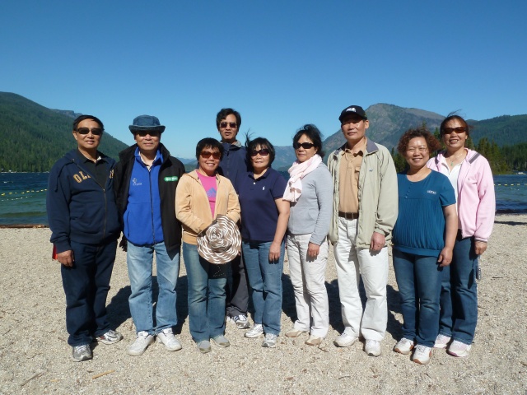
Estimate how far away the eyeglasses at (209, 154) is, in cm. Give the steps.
Opposite edges: (200, 154), (221, 155)
Actual span ~ 14.9 cm
Apparent span = sqrt((221 - 200)**2 + (155 - 154)**2) = 21 px
Focal length ~ 380 px
Distance = focal length * actual span / apparent span = 380 * 14.9 / 21 = 269.6 cm
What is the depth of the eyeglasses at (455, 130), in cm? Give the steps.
Opposite edges: (442, 131), (466, 129)
Actual span ~ 16.9 cm
Apparent span = sqrt((466 - 442)**2 + (131 - 129)**2) = 24 px
Distance = focal length * actual span / apparent span = 380 * 16.9 / 24 = 267.6 cm
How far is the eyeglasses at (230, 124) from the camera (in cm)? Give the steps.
Opposite edges: (219, 125), (237, 125)
Actual span ~ 14.5 cm
Apparent span = 237 - 219 = 18 px
Distance = focal length * actual span / apparent span = 380 * 14.5 / 18 = 306.1 cm
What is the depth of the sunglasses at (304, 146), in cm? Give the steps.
Opposite edges: (293, 145), (314, 145)
Actual span ~ 15.2 cm
Apparent span = 314 - 293 = 21 px
Distance = focal length * actual span / apparent span = 380 * 15.2 / 21 = 275.0 cm
